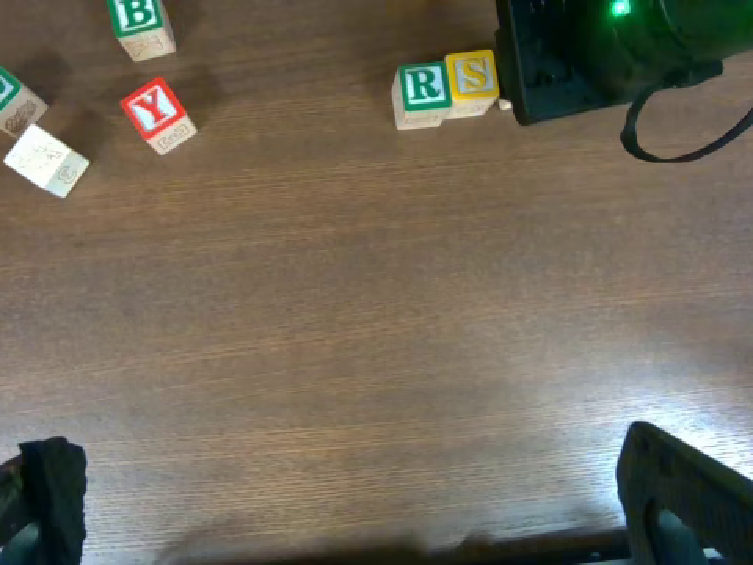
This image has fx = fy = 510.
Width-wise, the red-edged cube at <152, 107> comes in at 3.0 cm.
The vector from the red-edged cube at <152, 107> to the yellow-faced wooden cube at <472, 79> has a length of 19.6 cm.
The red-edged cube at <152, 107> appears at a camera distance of 30.8 cm.
